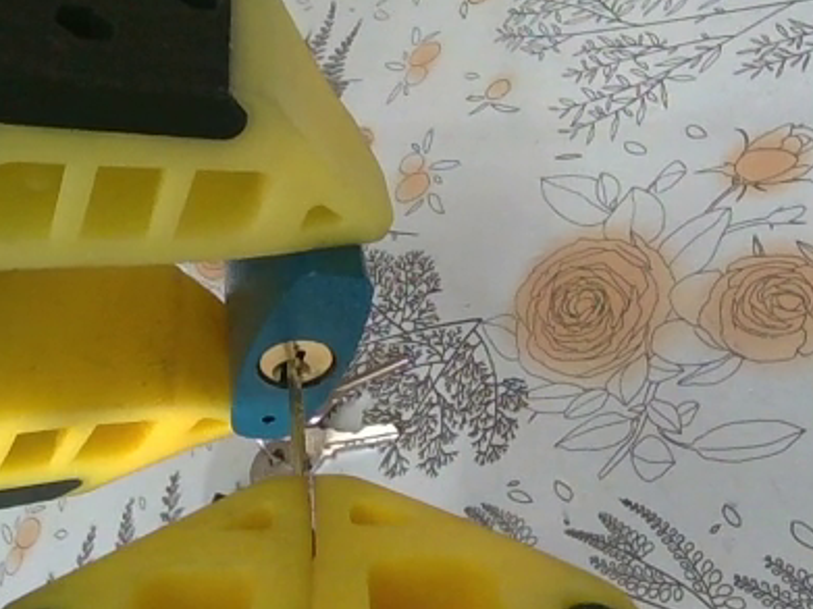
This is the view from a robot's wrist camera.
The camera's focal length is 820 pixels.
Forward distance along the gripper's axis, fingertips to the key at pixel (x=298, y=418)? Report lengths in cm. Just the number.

2.4

